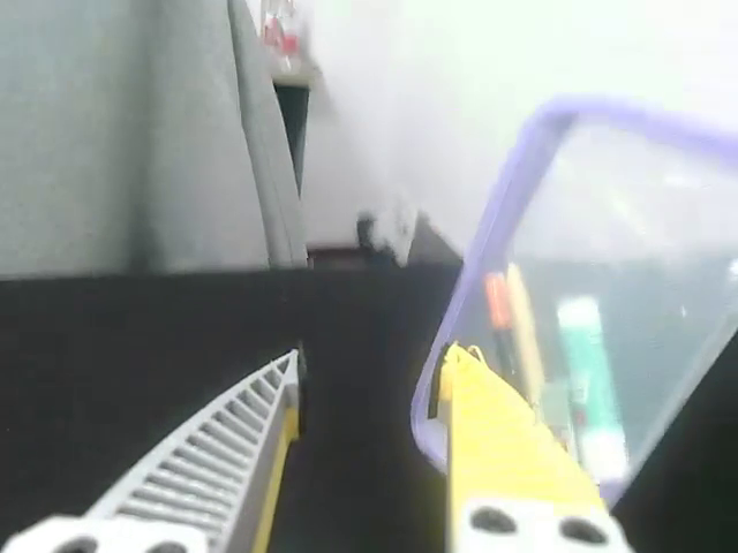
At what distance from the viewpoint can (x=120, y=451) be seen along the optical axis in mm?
296

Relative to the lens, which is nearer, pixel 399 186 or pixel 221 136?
pixel 221 136

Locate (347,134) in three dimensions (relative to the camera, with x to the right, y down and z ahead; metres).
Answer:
(-0.032, -0.449, 1.737)

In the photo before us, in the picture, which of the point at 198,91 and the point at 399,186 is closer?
the point at 198,91

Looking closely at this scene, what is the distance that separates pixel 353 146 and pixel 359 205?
0.630ft

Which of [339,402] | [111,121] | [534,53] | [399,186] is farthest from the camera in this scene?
[399,186]

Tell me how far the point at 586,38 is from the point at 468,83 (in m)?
0.335

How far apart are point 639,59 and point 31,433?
903 millimetres

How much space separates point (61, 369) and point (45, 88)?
281 millimetres

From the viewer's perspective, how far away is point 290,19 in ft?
6.226

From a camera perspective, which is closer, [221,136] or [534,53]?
[221,136]

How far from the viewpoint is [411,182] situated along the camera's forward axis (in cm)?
147.3

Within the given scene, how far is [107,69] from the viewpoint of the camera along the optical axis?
1.659 ft

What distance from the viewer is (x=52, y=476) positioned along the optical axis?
276mm

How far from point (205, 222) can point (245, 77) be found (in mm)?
173

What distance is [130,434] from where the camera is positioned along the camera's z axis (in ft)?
1.006

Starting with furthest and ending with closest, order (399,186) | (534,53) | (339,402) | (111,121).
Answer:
(399,186) → (534,53) → (111,121) → (339,402)

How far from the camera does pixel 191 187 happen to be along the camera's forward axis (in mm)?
590

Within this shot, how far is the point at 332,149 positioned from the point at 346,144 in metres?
0.093

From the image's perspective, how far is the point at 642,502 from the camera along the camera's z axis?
1.020 feet

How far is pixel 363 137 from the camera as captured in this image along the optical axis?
1.659 metres

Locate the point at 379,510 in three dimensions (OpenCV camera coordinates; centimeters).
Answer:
(1.2, 13.2, 28.7)

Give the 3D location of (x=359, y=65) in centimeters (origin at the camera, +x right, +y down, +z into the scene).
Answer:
(0.6, -62.9, 161.5)
